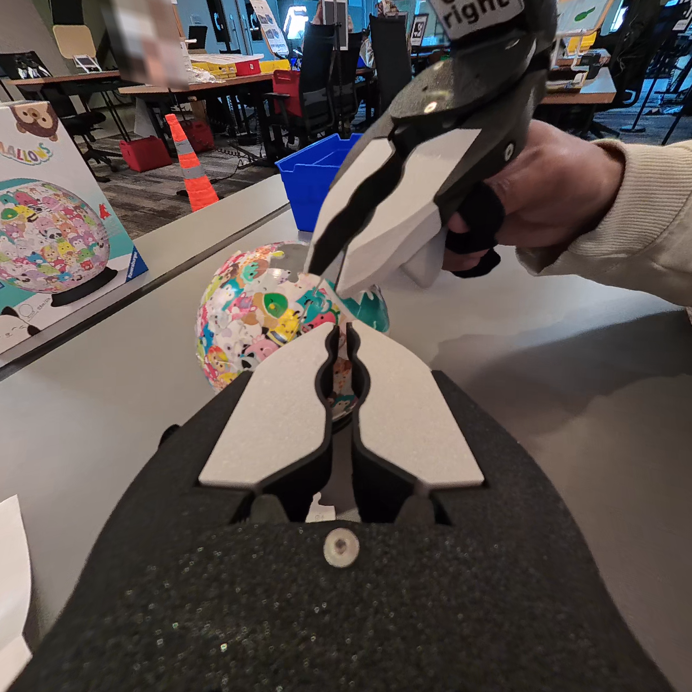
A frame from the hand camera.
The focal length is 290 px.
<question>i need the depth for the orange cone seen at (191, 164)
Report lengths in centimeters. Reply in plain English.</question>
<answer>From where the picture was taken, the orange cone seen at (191, 164) is about 159.5 cm away.</answer>
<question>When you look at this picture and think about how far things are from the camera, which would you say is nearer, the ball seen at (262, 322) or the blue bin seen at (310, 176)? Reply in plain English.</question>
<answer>Between the blue bin seen at (310, 176) and the ball seen at (262, 322), the nearer to the camera turns out to be the ball.</answer>
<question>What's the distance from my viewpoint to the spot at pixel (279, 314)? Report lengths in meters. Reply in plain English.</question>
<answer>The camera sees the spot at pixel (279, 314) at a depth of 0.143 m.</answer>
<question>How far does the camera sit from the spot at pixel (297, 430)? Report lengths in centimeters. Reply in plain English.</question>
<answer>Seen from the camera, the spot at pixel (297, 430) lies at a depth of 7.5 cm.</answer>
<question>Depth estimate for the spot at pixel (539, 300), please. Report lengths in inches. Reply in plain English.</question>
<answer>The z-distance from the camera to the spot at pixel (539, 300) is 12.8 in.</answer>
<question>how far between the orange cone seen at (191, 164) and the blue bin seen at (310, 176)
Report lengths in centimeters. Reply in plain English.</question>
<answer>The distance separating the orange cone seen at (191, 164) and the blue bin seen at (310, 176) is roughly 161.9 cm.</answer>
